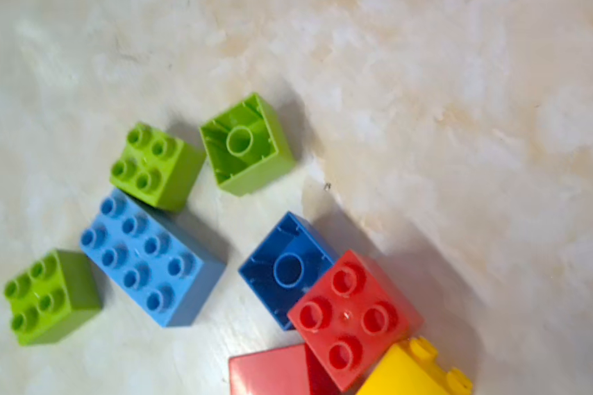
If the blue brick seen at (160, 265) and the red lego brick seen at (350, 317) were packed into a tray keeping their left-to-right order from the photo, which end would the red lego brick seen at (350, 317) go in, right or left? right
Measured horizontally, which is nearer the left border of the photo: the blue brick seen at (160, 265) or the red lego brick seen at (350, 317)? the blue brick
